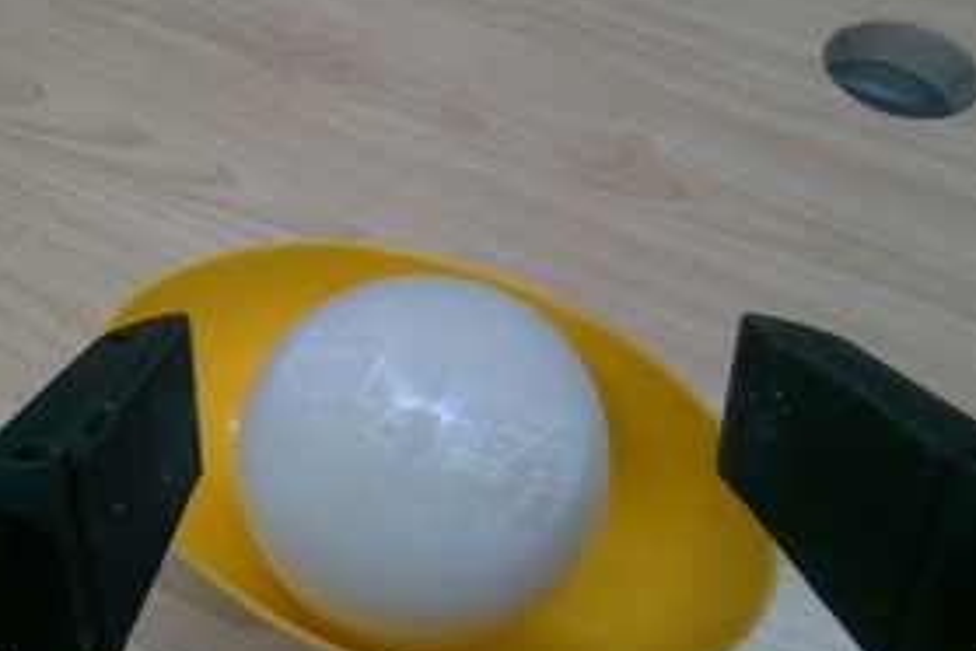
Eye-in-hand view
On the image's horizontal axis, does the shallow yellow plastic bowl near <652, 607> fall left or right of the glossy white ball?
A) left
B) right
B)
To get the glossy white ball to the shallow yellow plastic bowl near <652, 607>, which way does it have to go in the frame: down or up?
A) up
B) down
B)
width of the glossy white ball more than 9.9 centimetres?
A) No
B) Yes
A)
